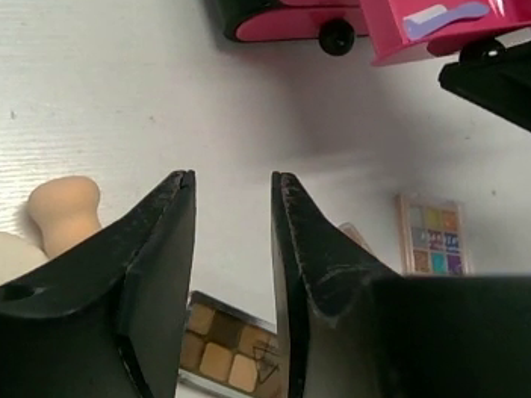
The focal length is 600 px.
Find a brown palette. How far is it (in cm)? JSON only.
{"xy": [229, 351], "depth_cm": 37.1}
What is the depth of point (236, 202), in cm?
41.9
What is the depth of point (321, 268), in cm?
8.4
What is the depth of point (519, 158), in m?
0.612
